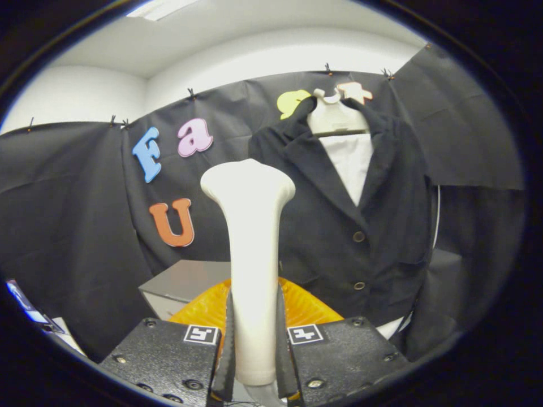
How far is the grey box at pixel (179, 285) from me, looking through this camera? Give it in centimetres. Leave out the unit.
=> 49.6
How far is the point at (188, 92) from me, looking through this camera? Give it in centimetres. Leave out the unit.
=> 83.6
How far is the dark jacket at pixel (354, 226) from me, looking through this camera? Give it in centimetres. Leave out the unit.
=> 32.2
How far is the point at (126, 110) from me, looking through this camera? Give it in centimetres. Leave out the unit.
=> 82.6
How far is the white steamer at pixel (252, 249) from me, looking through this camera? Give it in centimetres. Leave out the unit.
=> 12.0
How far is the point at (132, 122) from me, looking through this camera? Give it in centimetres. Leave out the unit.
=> 82.6
